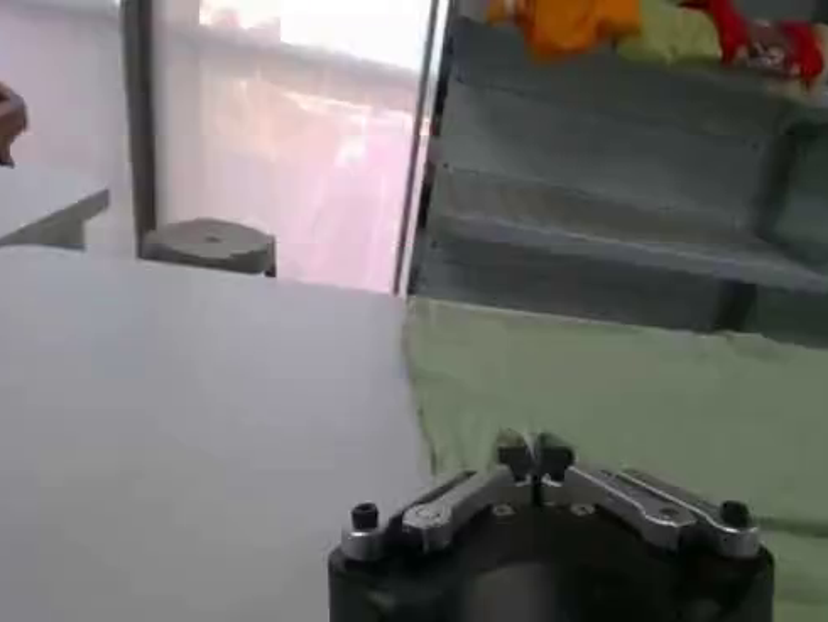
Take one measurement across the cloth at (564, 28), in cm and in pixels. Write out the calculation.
Real size ~ 20.0 cm
Edge pixels: (519, 28), (639, 28)
Size in the image = 639 - 519 = 120 px
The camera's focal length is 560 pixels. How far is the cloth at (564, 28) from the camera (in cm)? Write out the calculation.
Distance = focal length * real size / size in the image = 560 * 20.0 / 120 = 93.3 cm
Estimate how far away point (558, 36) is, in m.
0.897
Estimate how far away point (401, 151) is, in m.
1.488
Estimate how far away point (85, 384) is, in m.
0.305
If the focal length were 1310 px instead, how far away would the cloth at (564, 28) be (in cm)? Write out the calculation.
Distance = focal length * real size / size in the image = 1310 * 20.0 / 120 = 218.3 cm
